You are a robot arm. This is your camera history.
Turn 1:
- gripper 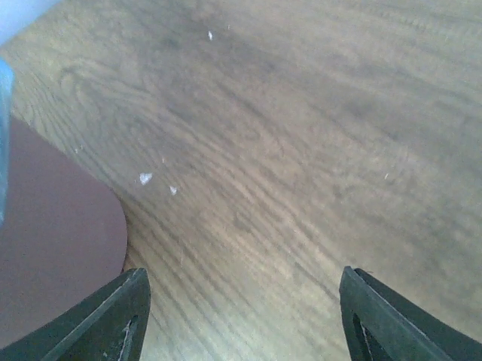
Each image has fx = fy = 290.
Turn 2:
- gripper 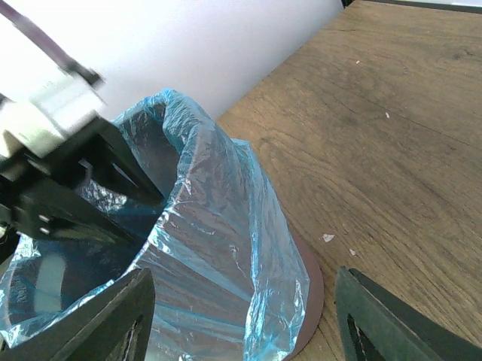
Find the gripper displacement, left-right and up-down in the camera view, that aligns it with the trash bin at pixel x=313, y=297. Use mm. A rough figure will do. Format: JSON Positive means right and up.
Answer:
{"right_mm": 94, "up_mm": -233}
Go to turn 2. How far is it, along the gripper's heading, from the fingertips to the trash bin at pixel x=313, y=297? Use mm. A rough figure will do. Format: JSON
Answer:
{"answer_mm": 215}
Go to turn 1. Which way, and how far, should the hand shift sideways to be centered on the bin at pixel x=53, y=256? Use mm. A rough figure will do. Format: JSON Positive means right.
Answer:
{"right_mm": -122}
